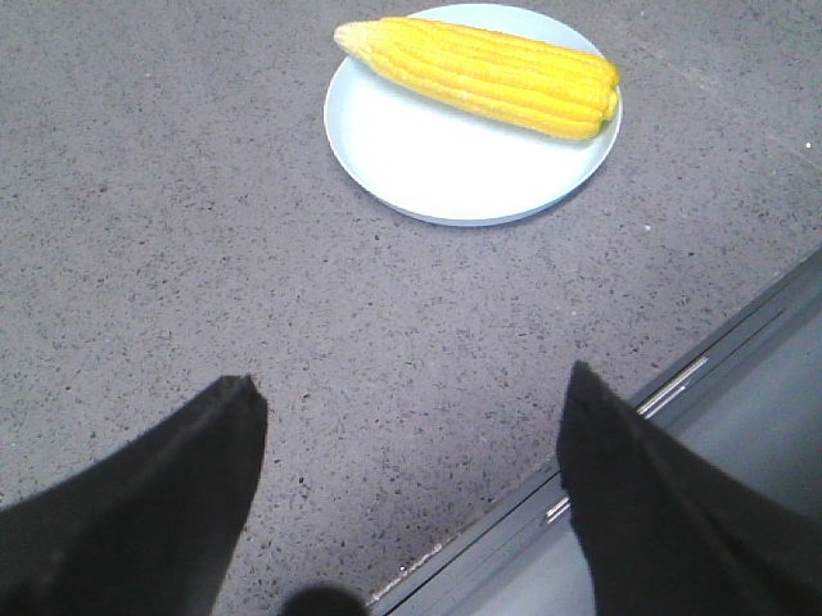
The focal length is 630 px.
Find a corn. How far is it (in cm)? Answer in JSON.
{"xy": [541, 86], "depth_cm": 36.7}
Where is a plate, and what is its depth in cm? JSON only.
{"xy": [446, 166], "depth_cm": 39.1}
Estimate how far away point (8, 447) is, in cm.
32.3
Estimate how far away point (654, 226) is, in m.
0.363
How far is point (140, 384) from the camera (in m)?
0.336
